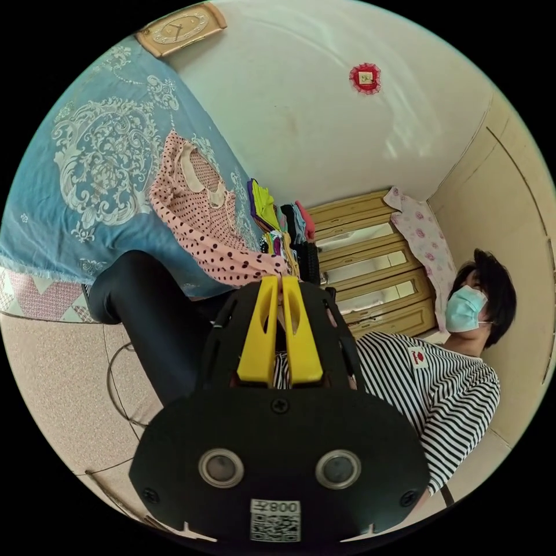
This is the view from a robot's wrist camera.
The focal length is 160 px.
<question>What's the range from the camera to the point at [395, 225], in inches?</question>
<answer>The depth is 66.9 in.</answer>
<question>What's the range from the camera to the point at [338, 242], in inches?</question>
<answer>The depth is 76.8 in.</answer>
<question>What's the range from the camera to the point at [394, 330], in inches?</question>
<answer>The depth is 63.0 in.</answer>
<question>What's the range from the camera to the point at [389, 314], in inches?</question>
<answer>The depth is 64.8 in.</answer>
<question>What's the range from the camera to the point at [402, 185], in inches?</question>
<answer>The depth is 68.4 in.</answer>
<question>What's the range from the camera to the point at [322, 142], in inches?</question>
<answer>The depth is 43.7 in.</answer>
